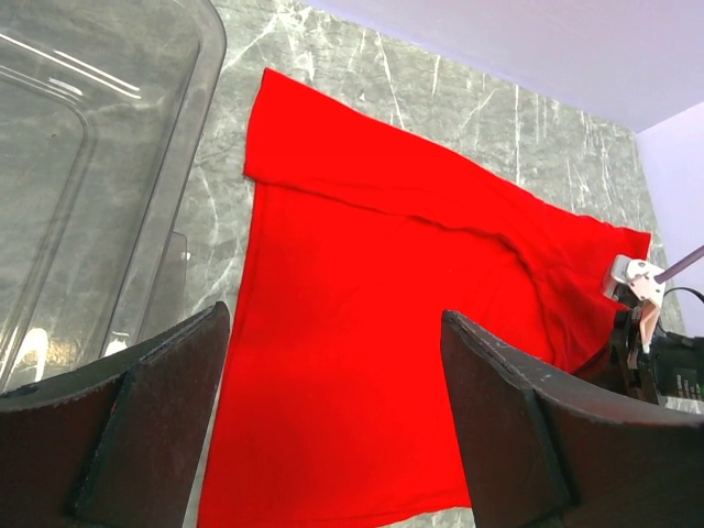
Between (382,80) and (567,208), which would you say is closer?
(382,80)

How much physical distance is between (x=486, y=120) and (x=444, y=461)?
0.410 m

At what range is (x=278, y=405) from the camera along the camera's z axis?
327 mm

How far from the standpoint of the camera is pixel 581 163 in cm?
65.2

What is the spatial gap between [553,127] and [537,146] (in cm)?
6.8

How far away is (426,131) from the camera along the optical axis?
1.600 ft

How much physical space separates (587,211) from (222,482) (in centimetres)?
59.6

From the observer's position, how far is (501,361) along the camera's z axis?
97 millimetres

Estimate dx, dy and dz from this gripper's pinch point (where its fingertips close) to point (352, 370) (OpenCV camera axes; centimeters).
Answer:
(0.8, 7.0, 21.7)

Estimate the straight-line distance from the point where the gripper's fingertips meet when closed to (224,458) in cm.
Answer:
20.6

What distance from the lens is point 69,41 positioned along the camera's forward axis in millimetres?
311

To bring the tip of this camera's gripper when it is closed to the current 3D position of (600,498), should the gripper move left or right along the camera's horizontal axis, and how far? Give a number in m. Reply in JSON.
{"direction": "right", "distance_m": 0.040}

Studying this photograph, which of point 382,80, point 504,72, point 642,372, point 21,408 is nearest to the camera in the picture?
point 21,408

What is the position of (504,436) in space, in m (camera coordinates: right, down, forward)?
(0.032, 0.035, 0.089)

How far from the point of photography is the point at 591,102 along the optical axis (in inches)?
27.06

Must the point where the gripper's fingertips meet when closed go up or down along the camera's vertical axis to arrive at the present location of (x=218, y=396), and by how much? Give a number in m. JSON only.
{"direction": "down", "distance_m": 0.076}

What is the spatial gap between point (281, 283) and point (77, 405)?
0.925 ft

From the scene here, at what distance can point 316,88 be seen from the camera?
1.380 ft

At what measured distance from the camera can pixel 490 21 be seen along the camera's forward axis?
1.641ft

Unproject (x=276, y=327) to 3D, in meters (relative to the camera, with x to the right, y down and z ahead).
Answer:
(-0.058, 0.048, 0.341)

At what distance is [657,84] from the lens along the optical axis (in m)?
0.659

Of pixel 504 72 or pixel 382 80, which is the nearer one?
pixel 382 80

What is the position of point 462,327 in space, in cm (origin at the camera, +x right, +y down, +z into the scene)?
(3.3, 1.8, 12.6)

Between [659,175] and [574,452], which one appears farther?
[659,175]

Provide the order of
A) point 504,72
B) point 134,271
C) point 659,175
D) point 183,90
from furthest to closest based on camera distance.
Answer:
1. point 659,175
2. point 504,72
3. point 183,90
4. point 134,271

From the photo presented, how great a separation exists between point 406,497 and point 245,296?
0.218 m

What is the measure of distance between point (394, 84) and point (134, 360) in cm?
45.5
